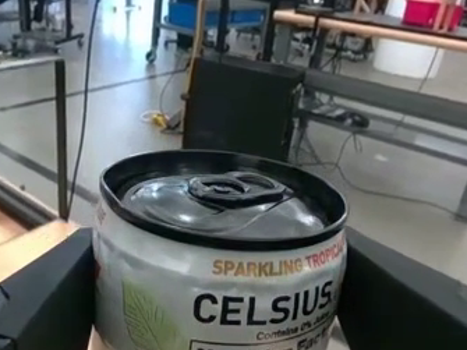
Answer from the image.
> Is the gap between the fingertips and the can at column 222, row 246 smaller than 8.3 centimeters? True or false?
true
